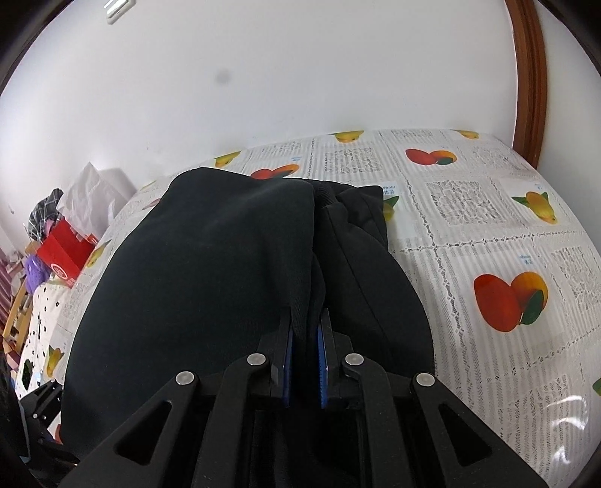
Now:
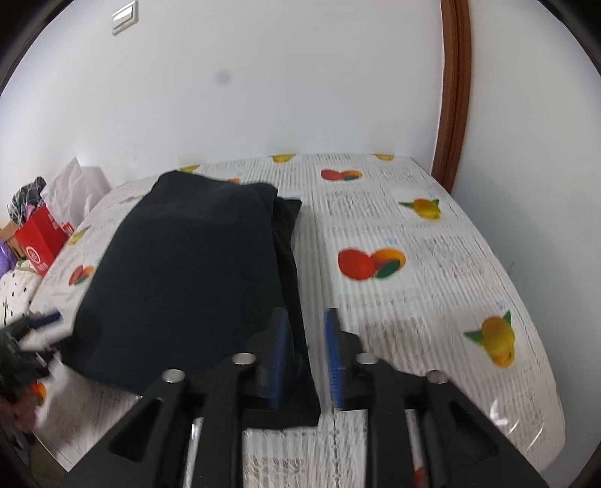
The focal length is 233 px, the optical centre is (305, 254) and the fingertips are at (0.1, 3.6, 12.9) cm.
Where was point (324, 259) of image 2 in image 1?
[458, 296]
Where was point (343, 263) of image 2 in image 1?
[483, 303]
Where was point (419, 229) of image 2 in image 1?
[545, 239]
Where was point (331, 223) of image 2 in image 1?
[450, 231]
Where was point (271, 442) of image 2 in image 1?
out of view
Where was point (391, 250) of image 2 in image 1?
[531, 276]
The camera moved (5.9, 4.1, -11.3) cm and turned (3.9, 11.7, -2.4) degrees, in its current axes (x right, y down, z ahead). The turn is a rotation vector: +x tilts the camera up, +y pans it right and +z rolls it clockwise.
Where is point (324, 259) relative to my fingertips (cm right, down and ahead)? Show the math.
In image 1: (458, 296)
Lens distortion: too large to triangulate
Depth by eye ≈ 27.6 cm
Right of the camera = (x − centre x) × depth ÷ focal length = (324 − 305) × 27.6 ÷ 233 = 2.3 cm
Down from the camera = (y − centre y) × depth ÷ focal length = (259 − 254) × 27.6 ÷ 233 = 0.6 cm
Offset = (right, down, depth) − fingertips = (2.3, 0.6, 27.6) − (0.1, 3.6, 12.9) = (2.2, -3.0, 14.7) cm
Between the fingers? no
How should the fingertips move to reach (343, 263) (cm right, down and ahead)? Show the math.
In image 1: (483, 303)
Lens distortion: too large to triangulate
Depth by eye ≈ 27.0 cm
Right of the camera = (x − centre x) × depth ÷ focal length = (343 − 305) × 27.0 ÷ 233 = 4.4 cm
Down from the camera = (y − centre y) × depth ÷ focal length = (263 − 254) × 27.0 ÷ 233 = 1.0 cm
Offset = (right, down, depth) − fingertips = (4.4, 1.0, 27.0) − (0.1, 3.6, 12.9) = (4.3, -2.6, 14.1) cm
Between the fingers? no
